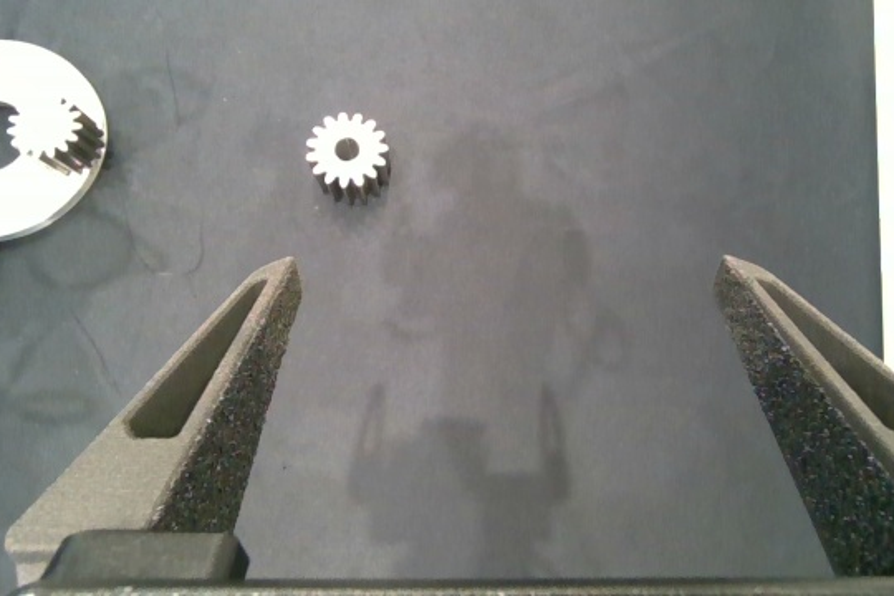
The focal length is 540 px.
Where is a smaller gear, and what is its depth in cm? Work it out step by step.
Position in the image: (55, 133)
Endpoints: (43, 161), (69, 104)
Span in the image = sqrt((69 - 43)^2 + (161 - 104)^2) = 63 px
Physical span ≈ 3.8 cm
Distance = focal length * physical span / span in the image = 540 * 3.8 / 63 = 32.6 cm
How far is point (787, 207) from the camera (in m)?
0.376
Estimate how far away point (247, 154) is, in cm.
36.1
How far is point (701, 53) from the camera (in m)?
0.397
